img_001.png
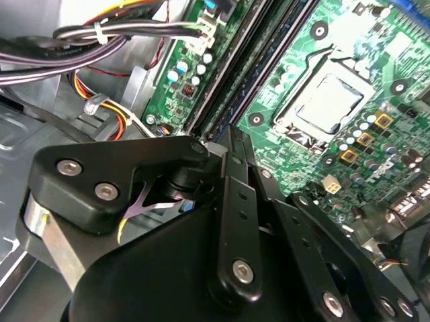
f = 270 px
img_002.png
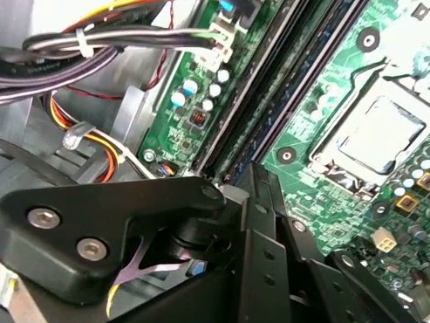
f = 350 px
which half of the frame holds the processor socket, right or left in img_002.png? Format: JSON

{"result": "right"}

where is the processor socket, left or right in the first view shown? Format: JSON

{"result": "right"}

